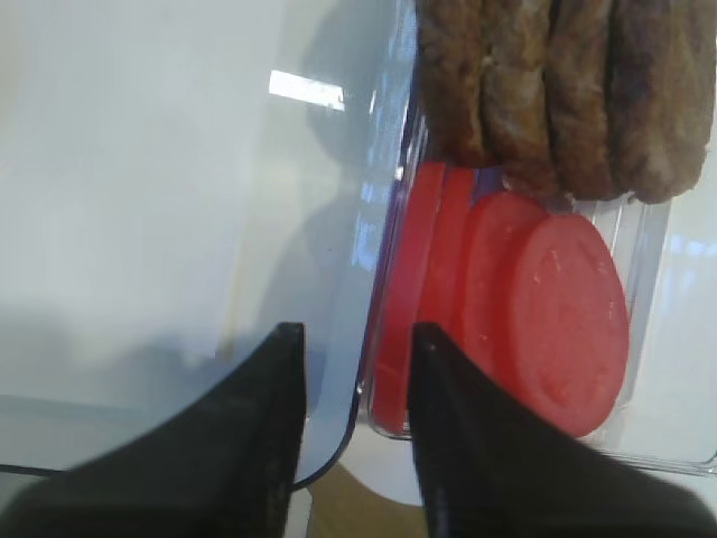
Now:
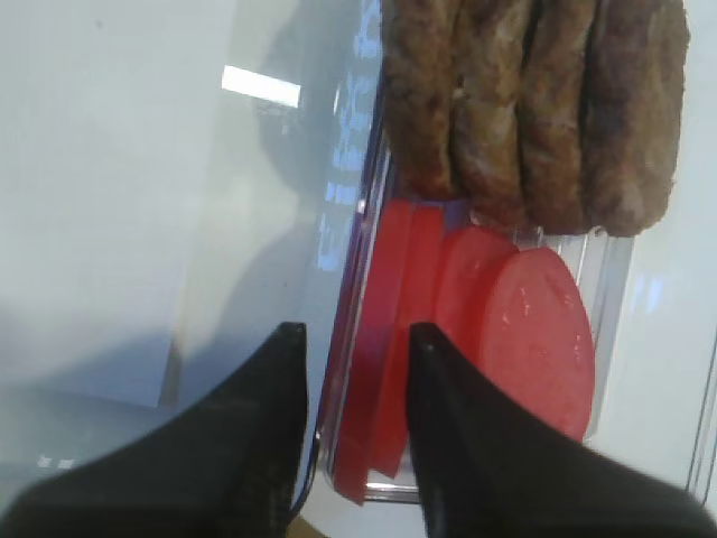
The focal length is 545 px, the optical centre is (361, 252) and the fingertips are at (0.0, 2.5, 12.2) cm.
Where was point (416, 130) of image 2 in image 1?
[447, 93]
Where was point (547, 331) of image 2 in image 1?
[579, 293]
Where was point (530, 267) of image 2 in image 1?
[562, 232]
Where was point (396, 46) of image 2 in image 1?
[428, 17]
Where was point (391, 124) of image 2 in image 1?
[425, 90]
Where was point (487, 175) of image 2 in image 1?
[517, 138]
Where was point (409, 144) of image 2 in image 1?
[441, 106]
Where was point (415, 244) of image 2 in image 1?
[447, 201]
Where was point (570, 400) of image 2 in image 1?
[604, 363]
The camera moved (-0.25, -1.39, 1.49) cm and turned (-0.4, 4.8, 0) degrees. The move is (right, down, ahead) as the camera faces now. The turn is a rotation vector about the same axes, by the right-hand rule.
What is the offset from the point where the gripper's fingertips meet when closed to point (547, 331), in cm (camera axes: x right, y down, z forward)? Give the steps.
Match in image 1: (579, 293)
Lens distortion: small
Without the rotation = (579, 293) rotated by (0.4, -4.8, 0) degrees = (528, 288)
Parallax in y = 288 - 331 = -43 px
Pixels from centre = 288 - 252 = 36 px
Depth = (focal length × move down - pixels from centre × move ahead) / parallax = (545 × (-1.39) - 36 × 1.49) / (-43) = (-757.55 - 53.64) / (-43) = -811.19 / (-43) = 18.9 cm
Right of the camera = (x - centre x) × depth / focal length = (547 - 361) × 18.9 / 545 = 6.5 cm
Down from the camera = (y - centre y) × depth / focal length = (331 - 252) × 18.9 / 545 = 2.7 cm
Offset = (right, down, depth) - fingertips = (6.5, 2.7, 18.9) - (0.0, 2.5, 12.2) = (6.5, 0.2, 6.7) cm
If I closed now, would that point be between the fingertips? no
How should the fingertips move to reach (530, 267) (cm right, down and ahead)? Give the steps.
Match in image 1: (562, 232)
Lens distortion: small
Without the rotation = (562, 232) rotated by (0.4, -4.8, 0) degrees = (512, 229)
Parallax in y = 229 - 267 = -38 px
Pixels from centre = 229 - 252 = -23 px
Depth = (focal length × move down - pixels from centre × move ahead) / parallax = (545 × (-1.39) - (-23) × 1.49) / (-38) = (-757.55 - (-34.27)) / (-38) = -723.28 / (-38) = 19.0 cm
Right of the camera = (x - centre x) × depth / focal length = (530 - 361) × 19.0 / 545 = 5.9 cm
Down from the camera = (y - centre y) × depth / focal length = (267 - 252) × 19.0 / 545 = 0.5 cm
Offset = (right, down, depth) - fingertips = (5.9, 0.5, 19.0) - (0.0, 2.5, 12.2) = (5.9, -2.0, 6.8) cm
If I closed now, would that point be between the fingertips? no
